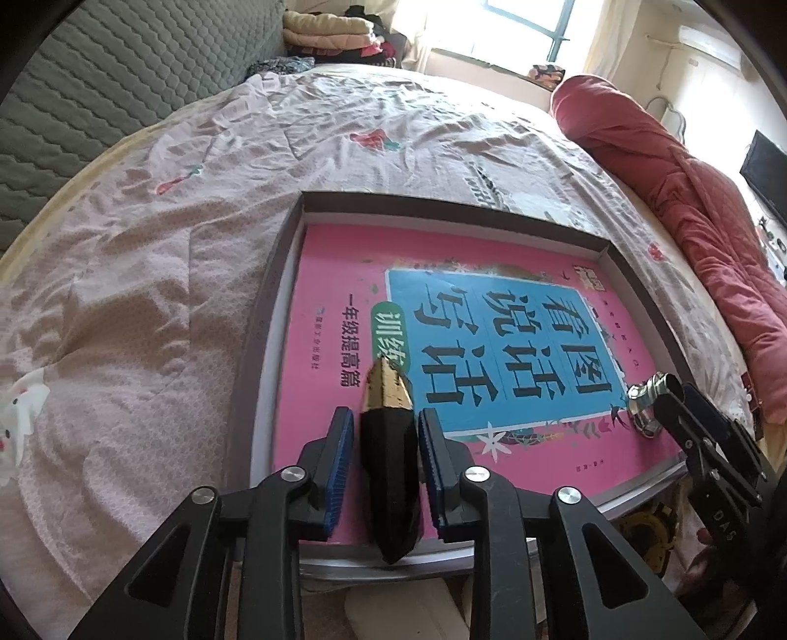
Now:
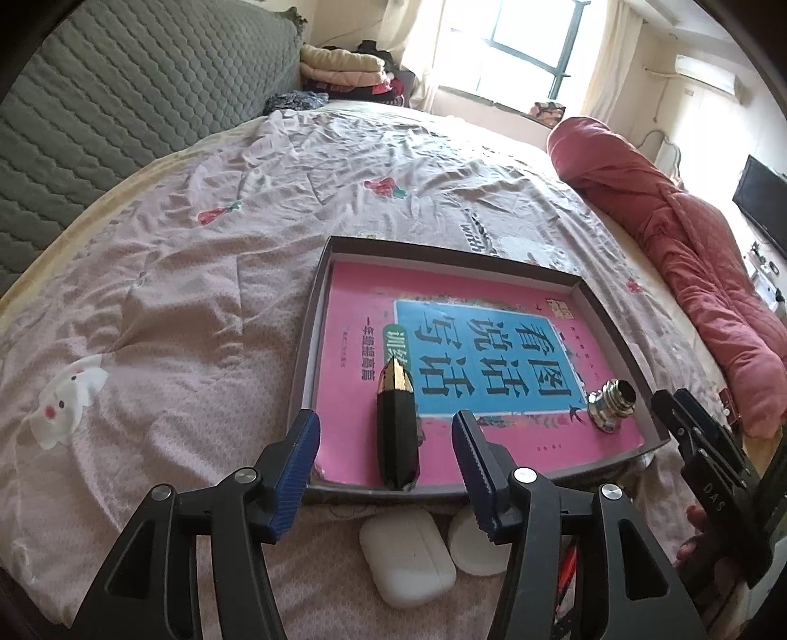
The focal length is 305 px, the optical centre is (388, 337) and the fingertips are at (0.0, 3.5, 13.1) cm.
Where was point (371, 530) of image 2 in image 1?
[360, 606]
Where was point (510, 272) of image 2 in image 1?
[529, 232]
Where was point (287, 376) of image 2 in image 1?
[235, 387]
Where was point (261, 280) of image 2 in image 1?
[216, 254]
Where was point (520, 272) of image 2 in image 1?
[541, 232]
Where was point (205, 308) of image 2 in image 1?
[144, 299]
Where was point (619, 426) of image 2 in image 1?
[660, 429]
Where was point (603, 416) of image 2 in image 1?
[646, 417]
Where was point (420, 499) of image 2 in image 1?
[424, 580]
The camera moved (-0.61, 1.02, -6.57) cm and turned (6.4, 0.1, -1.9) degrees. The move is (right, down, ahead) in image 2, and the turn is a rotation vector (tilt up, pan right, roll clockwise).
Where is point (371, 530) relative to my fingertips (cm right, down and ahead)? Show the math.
In image 1: (360, 606)
Lens distortion: too large to triangulate
Estimated depth ≈ 13.7 cm
Right of the camera ≈ -0.9 cm
Down from the camera ≈ 10.1 cm
From the fingertips = (right, down, depth) - fingertips = (-0.9, 10.1, 13.7) - (0.0, 3.5, 13.1) = (-0.9, 6.6, 0.6) cm
If I closed now, would that point be between the fingertips? no
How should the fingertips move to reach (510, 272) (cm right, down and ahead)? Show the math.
In image 1: (529, 232)
Lens distortion: too large to triangulate
Estimated depth ≈ 31.4 cm
Right of the camera ≈ 13.6 cm
Down from the camera ≈ -7.2 cm
From the fingertips = (right, down, depth) - fingertips = (13.6, -7.2, 31.4) - (0.0, 3.5, 13.1) = (13.6, -10.7, 18.3) cm
If I closed now, would that point be between the fingertips? no
